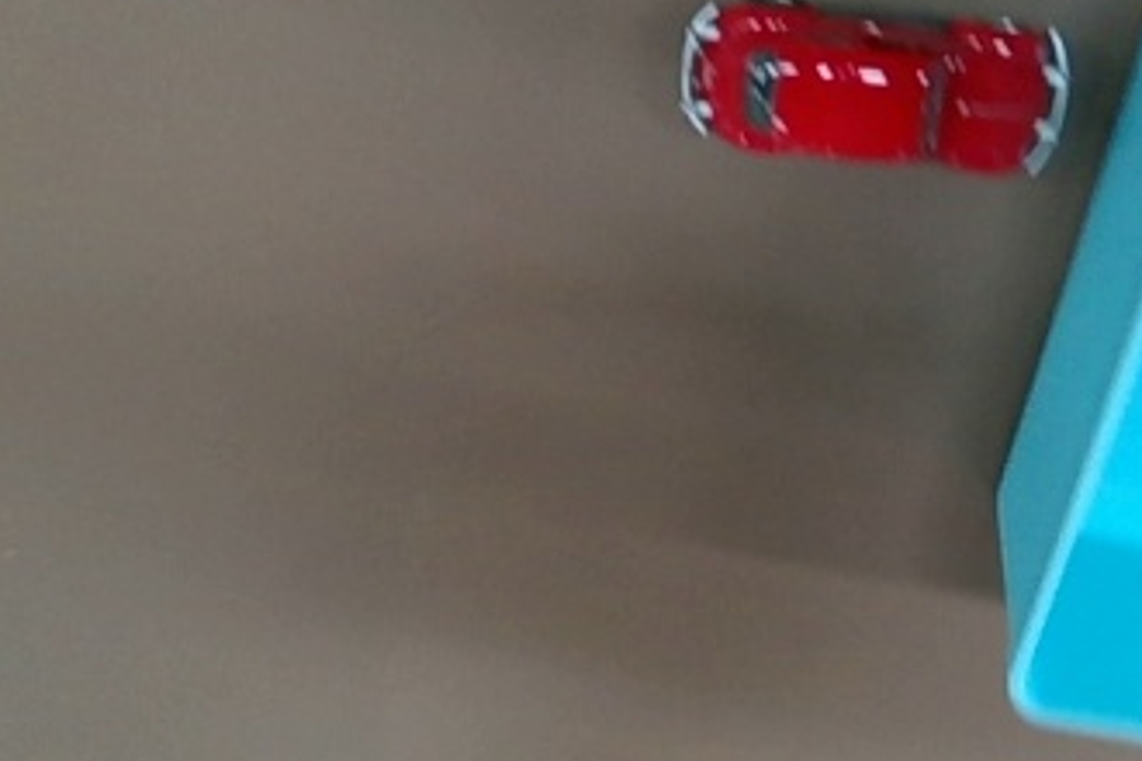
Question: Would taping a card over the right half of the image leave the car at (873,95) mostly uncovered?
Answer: no

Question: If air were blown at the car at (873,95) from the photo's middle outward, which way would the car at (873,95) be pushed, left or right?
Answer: right

